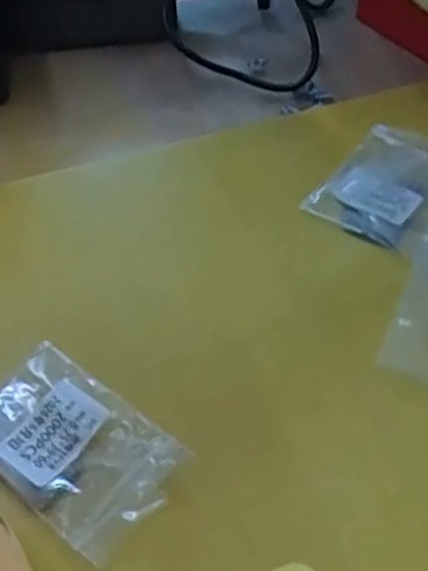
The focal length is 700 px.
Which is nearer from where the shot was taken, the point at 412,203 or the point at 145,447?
the point at 145,447

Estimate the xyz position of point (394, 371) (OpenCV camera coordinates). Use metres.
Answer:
(0.055, 0.026, 0.215)

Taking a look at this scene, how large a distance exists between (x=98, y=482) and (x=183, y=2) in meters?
0.276

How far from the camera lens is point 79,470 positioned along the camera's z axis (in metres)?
0.196

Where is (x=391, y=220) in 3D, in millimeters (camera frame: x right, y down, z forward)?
(66, -24, 263)

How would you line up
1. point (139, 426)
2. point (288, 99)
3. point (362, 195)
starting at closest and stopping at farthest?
point (139, 426) → point (362, 195) → point (288, 99)

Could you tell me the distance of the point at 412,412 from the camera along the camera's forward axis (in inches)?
8.17

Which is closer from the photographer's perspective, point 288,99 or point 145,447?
point 145,447

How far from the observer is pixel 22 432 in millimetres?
203

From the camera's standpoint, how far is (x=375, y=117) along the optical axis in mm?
306

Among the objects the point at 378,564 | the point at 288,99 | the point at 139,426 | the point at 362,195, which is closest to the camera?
the point at 378,564

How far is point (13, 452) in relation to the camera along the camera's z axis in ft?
0.652

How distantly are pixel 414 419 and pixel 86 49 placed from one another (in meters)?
0.263

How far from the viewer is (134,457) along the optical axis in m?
0.194

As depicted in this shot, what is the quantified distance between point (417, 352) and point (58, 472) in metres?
0.113

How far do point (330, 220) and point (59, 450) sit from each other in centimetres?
13.2

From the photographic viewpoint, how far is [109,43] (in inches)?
14.67

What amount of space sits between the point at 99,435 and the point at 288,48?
23.4 cm

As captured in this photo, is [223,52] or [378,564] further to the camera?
[223,52]

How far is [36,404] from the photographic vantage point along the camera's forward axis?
0.679 ft

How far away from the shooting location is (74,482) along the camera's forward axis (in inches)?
7.67

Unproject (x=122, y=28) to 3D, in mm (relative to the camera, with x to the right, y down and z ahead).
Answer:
(-48, -134, 365)

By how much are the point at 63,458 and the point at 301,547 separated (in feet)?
0.229
